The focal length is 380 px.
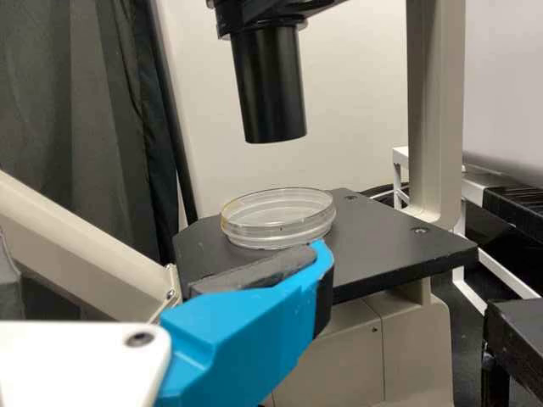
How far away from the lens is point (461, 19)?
0.913 feet

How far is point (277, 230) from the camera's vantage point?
293 millimetres

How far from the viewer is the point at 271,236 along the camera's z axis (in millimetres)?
293

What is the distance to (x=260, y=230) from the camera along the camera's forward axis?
0.294 meters

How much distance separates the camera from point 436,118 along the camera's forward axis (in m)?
0.304

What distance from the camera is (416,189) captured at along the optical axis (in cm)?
34.9

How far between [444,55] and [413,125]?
61 millimetres

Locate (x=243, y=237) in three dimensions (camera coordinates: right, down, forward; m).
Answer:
(-0.020, 0.030, 0.302)

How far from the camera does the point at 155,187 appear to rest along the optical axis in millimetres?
1145

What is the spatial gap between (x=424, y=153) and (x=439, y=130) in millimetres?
27

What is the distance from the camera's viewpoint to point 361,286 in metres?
0.232

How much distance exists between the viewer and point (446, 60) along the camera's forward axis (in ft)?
0.942

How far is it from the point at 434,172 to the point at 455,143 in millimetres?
28

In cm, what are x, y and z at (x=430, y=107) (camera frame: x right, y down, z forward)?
(12.9, -7.4, 30.5)

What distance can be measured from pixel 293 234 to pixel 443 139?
14.2 centimetres

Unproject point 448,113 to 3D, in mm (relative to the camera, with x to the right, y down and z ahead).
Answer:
(140, -68, 300)
